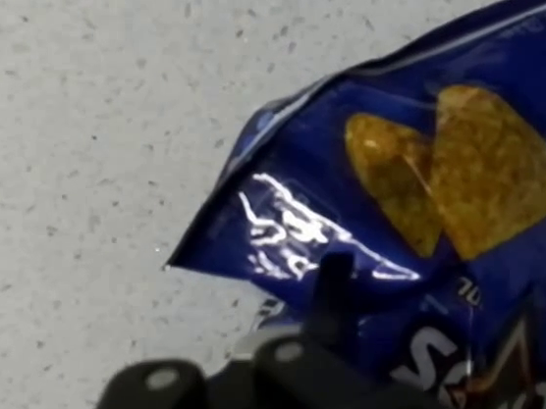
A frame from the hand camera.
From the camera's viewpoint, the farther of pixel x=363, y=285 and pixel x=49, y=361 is pixel x=49, y=361.
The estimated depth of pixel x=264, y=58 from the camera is 22.7 cm.
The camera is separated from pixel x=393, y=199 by 15.8 cm.
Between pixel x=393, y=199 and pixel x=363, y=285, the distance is 2.0 cm.
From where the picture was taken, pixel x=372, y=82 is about 16.3 cm away.
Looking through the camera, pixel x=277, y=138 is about 16.2 cm away.
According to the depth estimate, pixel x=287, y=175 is 16.1 cm from the camera.
